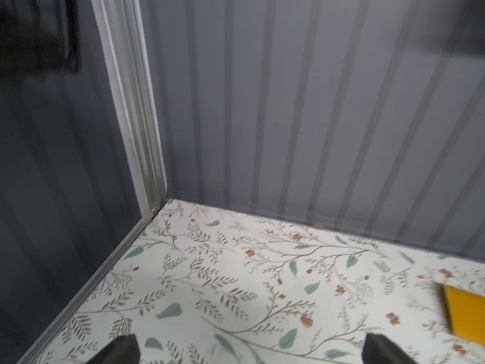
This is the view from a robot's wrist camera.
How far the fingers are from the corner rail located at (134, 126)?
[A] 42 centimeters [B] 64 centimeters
A
